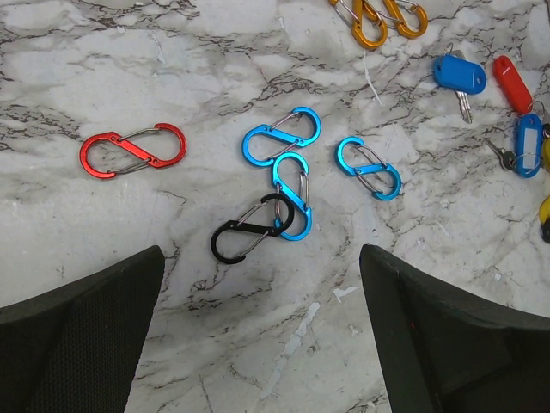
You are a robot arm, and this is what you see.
Which way should the camera pan to push the red clip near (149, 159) out of the frame as quickly as possible: left or right?
a. right
b. left
a.
Measuring x from the photo's centre, increasing to the right, is the red-tagged key near (510, 82)'s horizontal error negative or positive?
a. positive
b. negative
a.
If someone pokes the left side of the blue tag near (455, 73) from the camera's perspective, does it slide farther or closer with respect to the red clip?
a. closer
b. farther
b.
Would at least one of these be false in the camera view: 'the red-tagged key near (510, 82) is left of the gripper', 'the gripper is right of the red-tagged key near (510, 82)'?
a. no
b. yes
b.
Suppose someone stood far beyond both objects, looking straight back toward the camera. Which would be farther from them, the red clip or the red-tagged key near (510, 82)?
a. the red-tagged key
b. the red clip
b.
A rangefinder aimed at the red clip accidentally measured the red-tagged key near (510, 82) instead. Is the resulting reading for the red clip too low or too high?
a. too high
b. too low
a.
